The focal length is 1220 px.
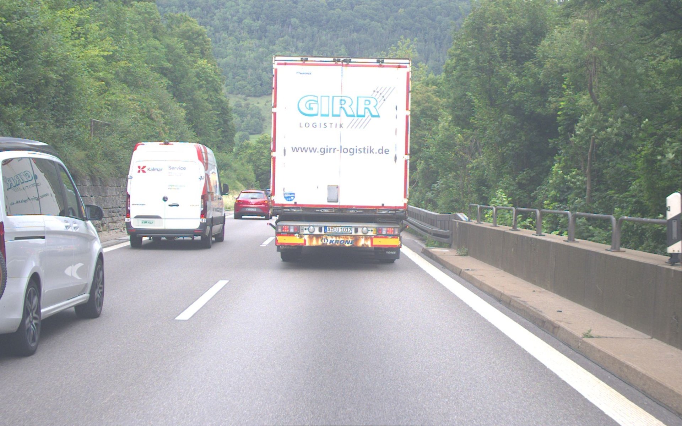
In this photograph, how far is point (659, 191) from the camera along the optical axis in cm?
3010

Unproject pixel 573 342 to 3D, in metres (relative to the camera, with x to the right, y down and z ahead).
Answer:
(2.34, 1.33, 12.17)

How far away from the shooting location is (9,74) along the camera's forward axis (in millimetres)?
25522

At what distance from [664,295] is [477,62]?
50.4 metres

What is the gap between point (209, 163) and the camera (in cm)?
2808

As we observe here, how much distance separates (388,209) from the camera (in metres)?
21.8

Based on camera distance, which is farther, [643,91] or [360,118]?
[643,91]

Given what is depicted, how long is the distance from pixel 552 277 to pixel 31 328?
351 inches

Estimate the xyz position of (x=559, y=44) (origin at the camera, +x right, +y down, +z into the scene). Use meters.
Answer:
(8.48, -6.25, 46.69)

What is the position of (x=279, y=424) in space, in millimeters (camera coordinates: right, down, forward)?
(-384, 1392, 7892)

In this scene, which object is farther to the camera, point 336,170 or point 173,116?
point 173,116

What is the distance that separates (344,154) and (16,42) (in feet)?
28.6

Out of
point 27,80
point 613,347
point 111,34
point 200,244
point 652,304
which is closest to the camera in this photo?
point 613,347

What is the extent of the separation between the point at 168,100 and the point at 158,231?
1006 inches

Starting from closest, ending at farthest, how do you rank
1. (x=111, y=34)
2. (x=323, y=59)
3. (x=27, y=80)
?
(x=323, y=59), (x=27, y=80), (x=111, y=34)

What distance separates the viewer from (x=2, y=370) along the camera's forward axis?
954 centimetres

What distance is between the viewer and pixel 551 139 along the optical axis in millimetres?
46806

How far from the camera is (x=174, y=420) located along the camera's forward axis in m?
7.93

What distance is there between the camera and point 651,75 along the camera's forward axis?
3513cm

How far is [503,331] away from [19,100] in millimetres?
17308

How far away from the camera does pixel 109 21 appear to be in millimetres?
49450

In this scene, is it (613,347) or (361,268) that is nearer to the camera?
(613,347)

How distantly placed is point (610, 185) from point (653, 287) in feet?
90.0
